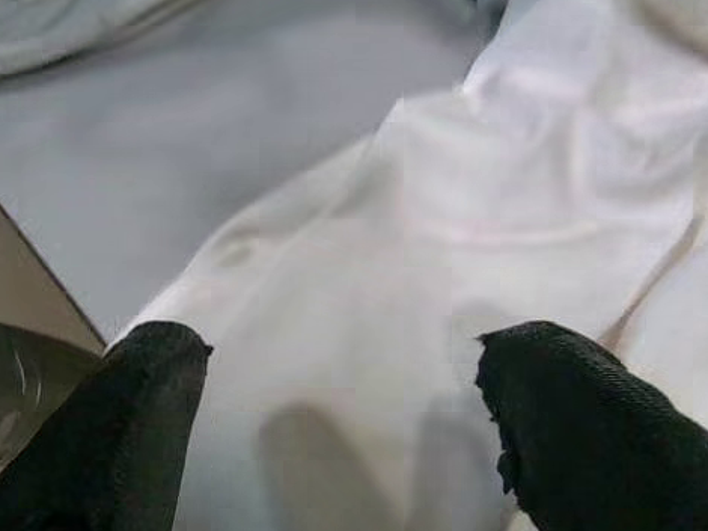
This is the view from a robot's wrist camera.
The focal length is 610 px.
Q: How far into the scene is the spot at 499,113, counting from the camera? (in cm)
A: 19.1
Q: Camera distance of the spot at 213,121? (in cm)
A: 20.8
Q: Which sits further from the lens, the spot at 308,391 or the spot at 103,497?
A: spot at 308,391
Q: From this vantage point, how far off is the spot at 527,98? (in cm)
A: 19.3
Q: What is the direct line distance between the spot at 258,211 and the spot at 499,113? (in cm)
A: 8.0
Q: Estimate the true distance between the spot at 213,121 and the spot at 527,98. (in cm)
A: 10.3
